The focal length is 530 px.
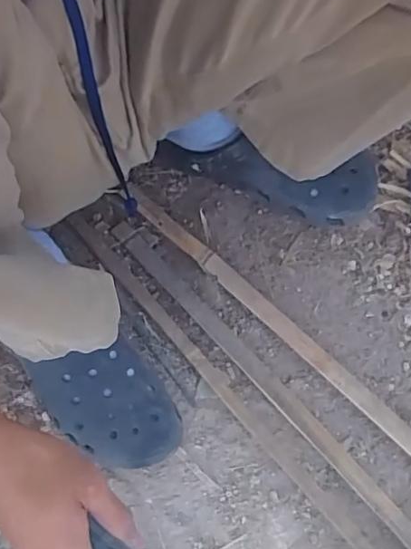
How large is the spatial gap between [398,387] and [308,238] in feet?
0.635

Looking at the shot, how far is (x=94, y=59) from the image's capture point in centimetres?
38.8

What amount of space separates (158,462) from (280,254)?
26.9cm

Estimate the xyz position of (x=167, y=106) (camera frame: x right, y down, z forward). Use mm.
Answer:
(-31, -122, 442)

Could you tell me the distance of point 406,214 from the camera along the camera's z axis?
0.634 m

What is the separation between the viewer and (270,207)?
639mm

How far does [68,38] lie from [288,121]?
21.3cm

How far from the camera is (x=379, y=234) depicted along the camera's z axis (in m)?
0.627

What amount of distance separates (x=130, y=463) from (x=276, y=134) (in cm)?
33.5

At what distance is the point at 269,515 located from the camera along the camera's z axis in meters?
0.508

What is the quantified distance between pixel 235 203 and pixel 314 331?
0.173 m

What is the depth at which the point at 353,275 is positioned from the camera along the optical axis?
2.022 ft

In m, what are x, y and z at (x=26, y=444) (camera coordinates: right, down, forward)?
(-0.119, 0.113, 0.331)

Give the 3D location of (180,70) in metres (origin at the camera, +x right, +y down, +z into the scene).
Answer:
(-0.019, -0.132, 0.397)

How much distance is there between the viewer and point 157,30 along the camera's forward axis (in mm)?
383

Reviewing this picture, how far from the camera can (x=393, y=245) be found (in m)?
0.622

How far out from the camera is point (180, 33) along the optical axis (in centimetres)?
37.9

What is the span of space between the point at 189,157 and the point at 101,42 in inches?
8.56
